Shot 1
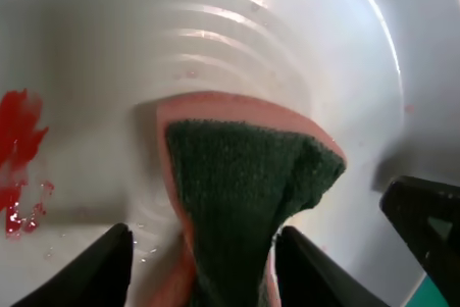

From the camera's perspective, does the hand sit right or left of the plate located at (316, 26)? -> left
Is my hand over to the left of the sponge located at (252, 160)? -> yes
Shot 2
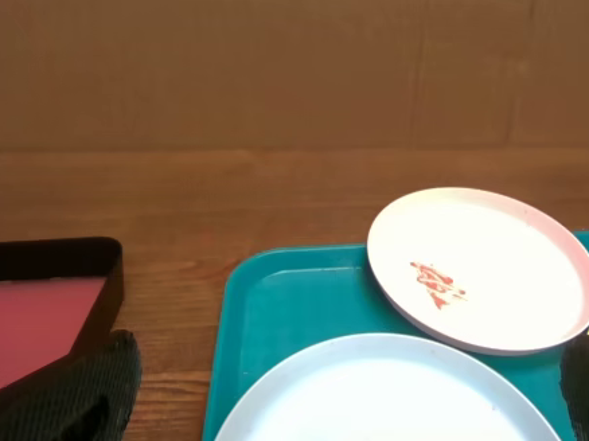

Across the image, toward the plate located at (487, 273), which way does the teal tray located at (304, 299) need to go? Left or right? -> right
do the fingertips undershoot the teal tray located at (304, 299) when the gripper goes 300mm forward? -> no
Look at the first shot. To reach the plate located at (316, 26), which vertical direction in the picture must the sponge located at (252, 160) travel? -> up
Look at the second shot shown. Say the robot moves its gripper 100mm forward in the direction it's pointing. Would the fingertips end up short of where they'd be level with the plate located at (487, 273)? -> yes
